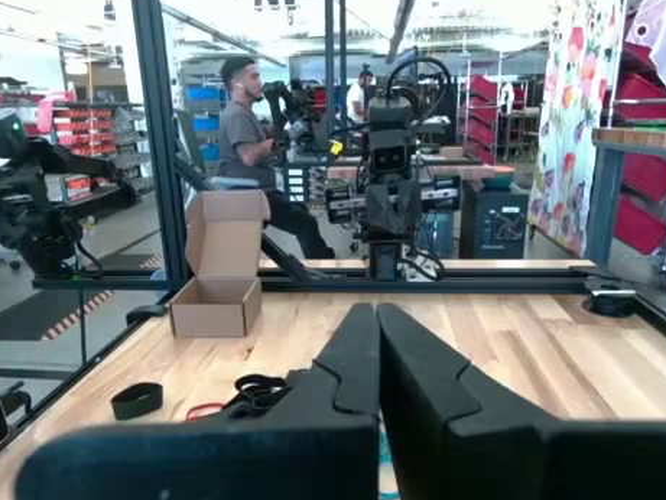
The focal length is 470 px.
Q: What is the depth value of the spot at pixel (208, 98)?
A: 400 cm
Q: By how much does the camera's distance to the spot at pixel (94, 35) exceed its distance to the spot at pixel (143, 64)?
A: 321 cm
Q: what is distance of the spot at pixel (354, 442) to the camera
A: 4 cm
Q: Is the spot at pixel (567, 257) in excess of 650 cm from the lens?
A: No
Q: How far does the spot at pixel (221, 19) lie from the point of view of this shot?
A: 405 cm
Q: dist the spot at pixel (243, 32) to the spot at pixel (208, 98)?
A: 68 cm
